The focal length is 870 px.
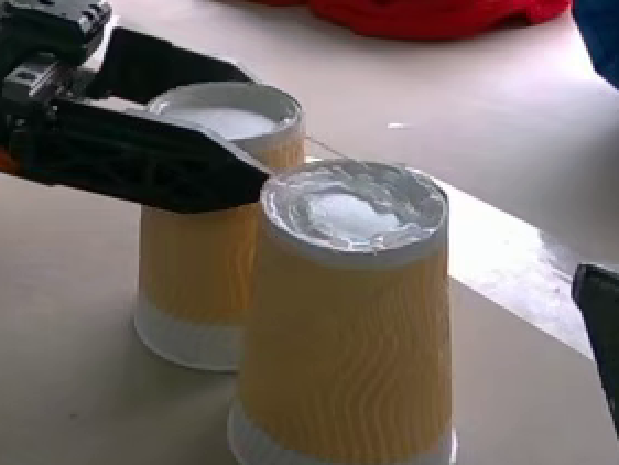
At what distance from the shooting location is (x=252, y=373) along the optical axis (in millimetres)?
259

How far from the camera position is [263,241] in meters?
0.243

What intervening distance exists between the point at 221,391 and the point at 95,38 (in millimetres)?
125

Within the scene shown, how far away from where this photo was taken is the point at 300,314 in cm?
23.8

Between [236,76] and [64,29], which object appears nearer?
[64,29]

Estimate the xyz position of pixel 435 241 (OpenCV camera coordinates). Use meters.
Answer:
(0.032, 0.002, 0.238)

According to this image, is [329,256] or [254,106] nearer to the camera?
[329,256]

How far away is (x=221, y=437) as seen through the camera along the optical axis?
0.280 m

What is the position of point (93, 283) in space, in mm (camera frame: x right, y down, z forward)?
(-88, 21, 350)

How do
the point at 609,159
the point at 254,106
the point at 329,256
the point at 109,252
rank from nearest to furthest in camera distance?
the point at 329,256 → the point at 254,106 → the point at 109,252 → the point at 609,159

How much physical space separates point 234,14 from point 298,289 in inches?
18.78

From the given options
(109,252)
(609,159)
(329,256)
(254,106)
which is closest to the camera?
(329,256)

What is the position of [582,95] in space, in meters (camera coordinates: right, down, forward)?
(0.156, -0.080, 0.539)

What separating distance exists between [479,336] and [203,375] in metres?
0.103

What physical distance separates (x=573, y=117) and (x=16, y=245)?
0.311 meters

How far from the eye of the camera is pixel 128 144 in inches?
10.40

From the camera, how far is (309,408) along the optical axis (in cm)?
24.7

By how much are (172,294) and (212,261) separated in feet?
0.068

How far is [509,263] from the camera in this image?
380 mm

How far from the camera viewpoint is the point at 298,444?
252 mm

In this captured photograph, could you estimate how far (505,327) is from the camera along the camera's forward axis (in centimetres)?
34.1

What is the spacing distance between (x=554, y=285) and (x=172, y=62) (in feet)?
0.569

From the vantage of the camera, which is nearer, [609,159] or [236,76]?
[236,76]
